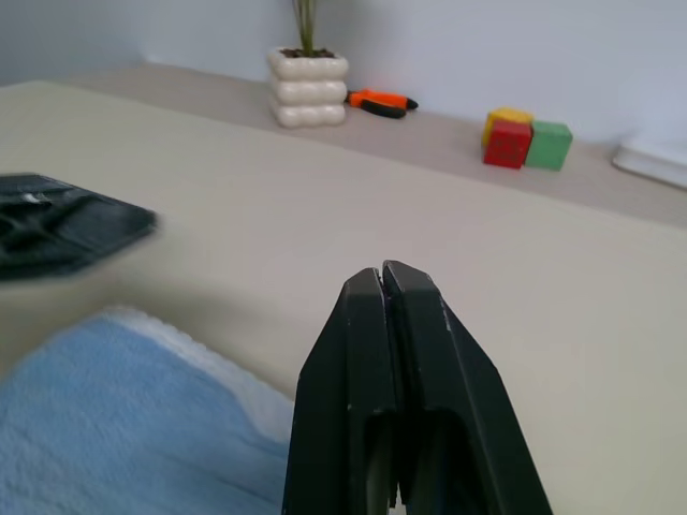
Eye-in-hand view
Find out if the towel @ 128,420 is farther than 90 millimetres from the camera yes
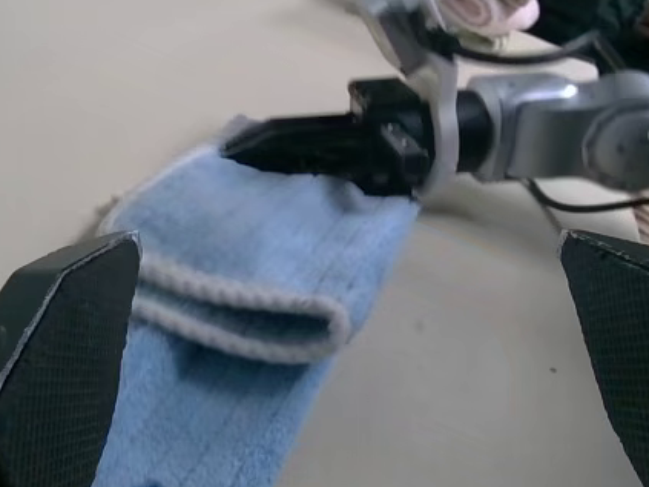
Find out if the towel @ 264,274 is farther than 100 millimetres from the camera yes
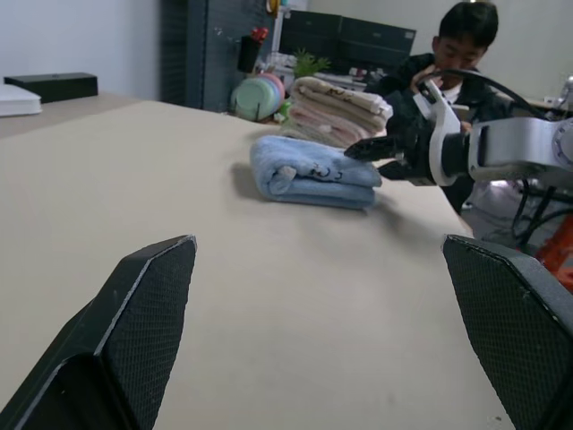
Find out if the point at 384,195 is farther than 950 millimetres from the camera no
